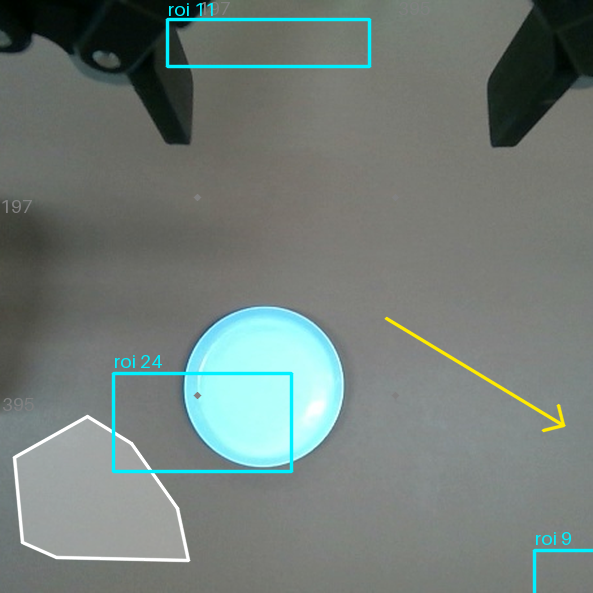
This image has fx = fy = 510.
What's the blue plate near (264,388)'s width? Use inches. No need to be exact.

7 inches

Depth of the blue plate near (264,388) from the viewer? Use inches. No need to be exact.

24 inches

